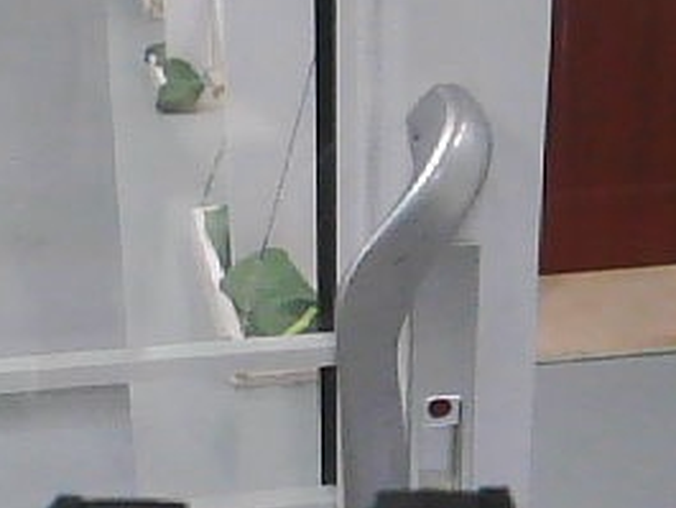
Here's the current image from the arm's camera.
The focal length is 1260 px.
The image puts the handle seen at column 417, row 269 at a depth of 508 mm.
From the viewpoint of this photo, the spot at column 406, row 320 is 522 mm away.
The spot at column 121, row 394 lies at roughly 547 mm from the camera.
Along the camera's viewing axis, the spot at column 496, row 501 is 115 mm out.
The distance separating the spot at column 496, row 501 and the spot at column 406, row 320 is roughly 407 mm.
